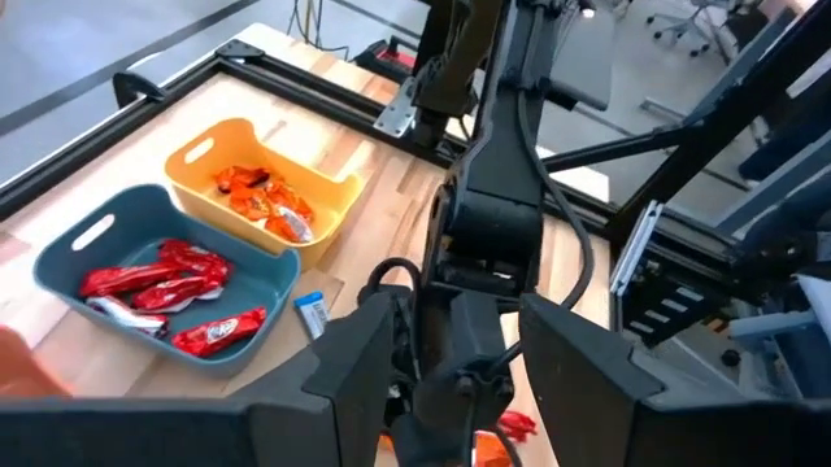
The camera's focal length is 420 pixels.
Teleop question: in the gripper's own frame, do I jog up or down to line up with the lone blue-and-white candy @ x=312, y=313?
Down
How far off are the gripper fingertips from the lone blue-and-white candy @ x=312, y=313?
About 0.390 m
